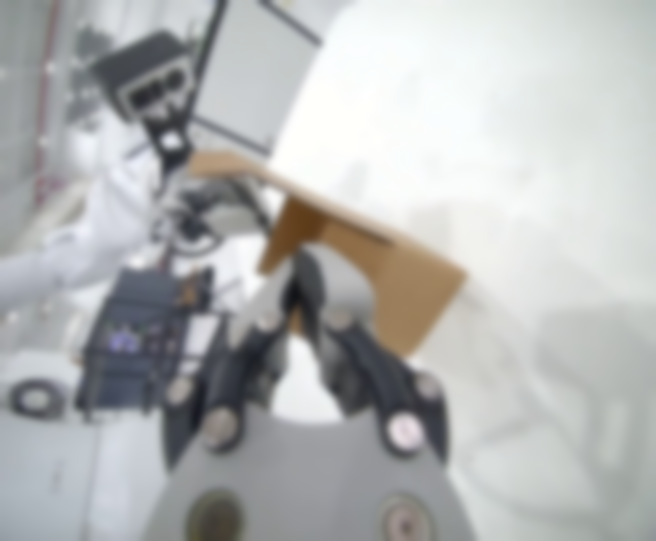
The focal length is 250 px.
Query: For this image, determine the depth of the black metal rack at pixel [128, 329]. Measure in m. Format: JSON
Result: {"estimate_m": 4.07}
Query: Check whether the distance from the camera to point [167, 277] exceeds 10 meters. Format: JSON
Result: {"estimate": false}
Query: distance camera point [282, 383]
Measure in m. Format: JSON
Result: {"estimate_m": 0.34}
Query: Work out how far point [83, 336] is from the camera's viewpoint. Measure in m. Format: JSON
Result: {"estimate_m": 4.85}
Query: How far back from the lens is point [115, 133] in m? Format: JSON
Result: {"estimate_m": 4.98}
